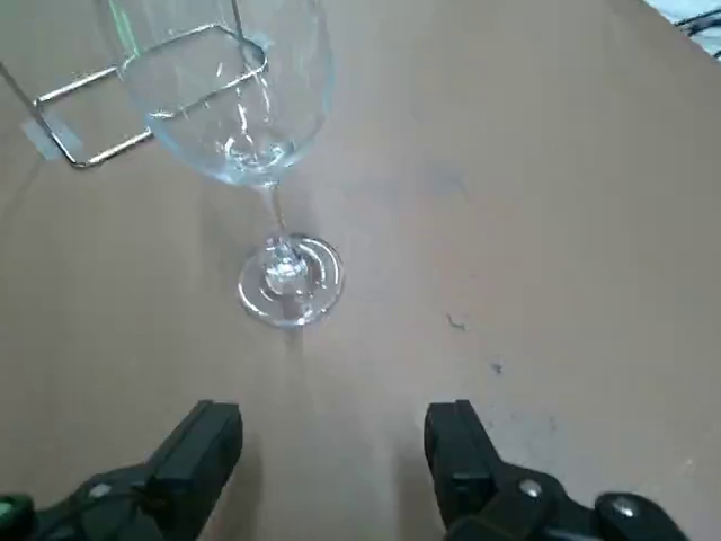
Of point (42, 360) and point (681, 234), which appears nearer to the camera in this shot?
point (42, 360)

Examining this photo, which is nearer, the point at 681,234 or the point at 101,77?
the point at 681,234

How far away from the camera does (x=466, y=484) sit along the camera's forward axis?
10.0 cm

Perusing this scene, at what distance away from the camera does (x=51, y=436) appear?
22.7cm

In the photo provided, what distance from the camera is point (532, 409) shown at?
22.8cm

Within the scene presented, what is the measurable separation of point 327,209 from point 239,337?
11.3cm

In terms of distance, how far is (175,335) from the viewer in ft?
0.850

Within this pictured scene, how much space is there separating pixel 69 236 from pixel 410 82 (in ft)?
1.015

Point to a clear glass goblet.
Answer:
(243, 125)

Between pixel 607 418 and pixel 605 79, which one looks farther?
pixel 605 79

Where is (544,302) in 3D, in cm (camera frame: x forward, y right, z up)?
(26.6, 11.0, -1.7)

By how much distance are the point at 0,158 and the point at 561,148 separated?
1.499 ft

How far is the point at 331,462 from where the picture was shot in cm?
21.6

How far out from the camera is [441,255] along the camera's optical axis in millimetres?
289

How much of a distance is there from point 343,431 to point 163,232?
0.189 meters

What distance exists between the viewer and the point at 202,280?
282 mm

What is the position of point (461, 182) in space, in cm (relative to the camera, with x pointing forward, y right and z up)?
(32.7, 7.3, 7.0)

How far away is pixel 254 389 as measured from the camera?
239mm
